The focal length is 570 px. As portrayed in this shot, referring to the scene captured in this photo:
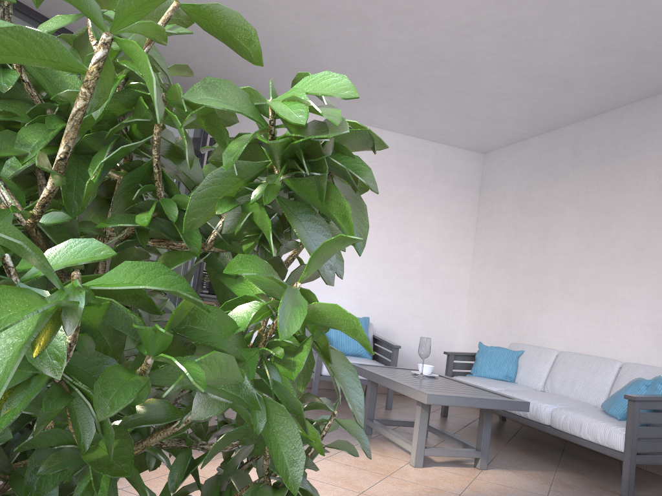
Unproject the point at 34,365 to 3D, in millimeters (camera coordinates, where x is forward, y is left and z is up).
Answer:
(209, 108, -43)

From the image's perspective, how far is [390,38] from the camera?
4242 mm

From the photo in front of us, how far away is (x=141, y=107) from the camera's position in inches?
12.9

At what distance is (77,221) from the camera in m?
0.33

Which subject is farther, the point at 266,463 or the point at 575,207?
the point at 575,207

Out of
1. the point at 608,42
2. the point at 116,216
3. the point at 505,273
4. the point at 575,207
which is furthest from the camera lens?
the point at 505,273

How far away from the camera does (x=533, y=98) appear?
5.00 m

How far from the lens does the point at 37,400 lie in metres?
0.27

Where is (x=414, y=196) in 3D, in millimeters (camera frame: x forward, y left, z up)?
(6503, -950, 583)

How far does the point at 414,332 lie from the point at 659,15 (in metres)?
3.91

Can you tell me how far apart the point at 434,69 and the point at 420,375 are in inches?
96.4

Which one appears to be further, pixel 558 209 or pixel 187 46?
pixel 558 209

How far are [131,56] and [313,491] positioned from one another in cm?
32

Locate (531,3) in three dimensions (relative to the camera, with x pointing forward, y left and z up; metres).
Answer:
(3.55, -1.24, 1.51)

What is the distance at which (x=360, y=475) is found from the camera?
314 cm

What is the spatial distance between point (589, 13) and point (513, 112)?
1.84 m

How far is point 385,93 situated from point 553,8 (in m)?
1.97

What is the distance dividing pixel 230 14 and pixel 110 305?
8.1 inches

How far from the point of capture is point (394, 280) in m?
6.37

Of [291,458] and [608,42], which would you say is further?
[608,42]

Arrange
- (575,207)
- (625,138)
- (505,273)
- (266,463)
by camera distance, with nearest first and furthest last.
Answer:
(266,463)
(625,138)
(575,207)
(505,273)

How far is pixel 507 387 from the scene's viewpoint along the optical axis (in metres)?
4.82

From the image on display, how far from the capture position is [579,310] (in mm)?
5025
